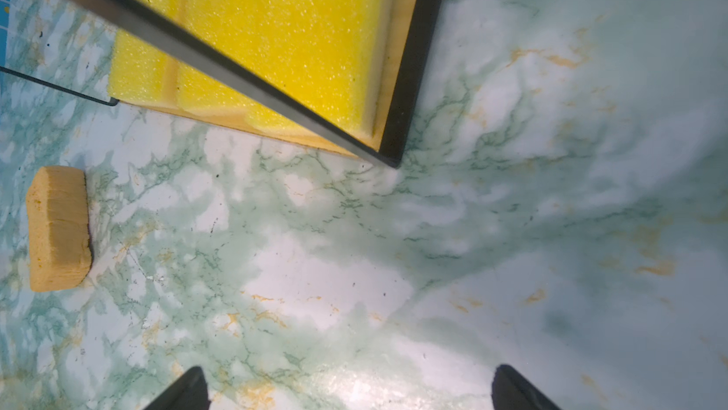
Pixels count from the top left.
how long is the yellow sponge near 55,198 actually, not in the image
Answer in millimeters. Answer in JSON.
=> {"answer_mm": 117}
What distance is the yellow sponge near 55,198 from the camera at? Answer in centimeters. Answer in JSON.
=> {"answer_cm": 29.3}
